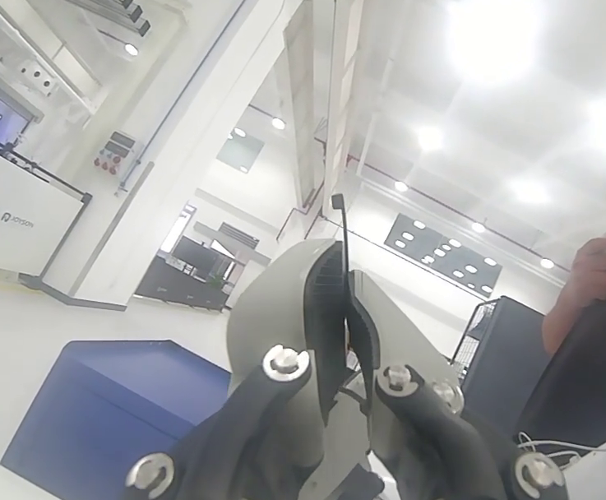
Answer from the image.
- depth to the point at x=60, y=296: 14.2 ft
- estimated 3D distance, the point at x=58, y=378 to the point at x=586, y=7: 25.8 ft
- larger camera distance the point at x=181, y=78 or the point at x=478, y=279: the point at x=478, y=279
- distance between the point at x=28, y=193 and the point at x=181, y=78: 6.9 ft
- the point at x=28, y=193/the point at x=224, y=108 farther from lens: the point at x=224, y=108
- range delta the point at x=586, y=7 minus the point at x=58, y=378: 16.2 ft
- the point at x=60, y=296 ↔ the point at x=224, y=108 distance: 10.0 ft
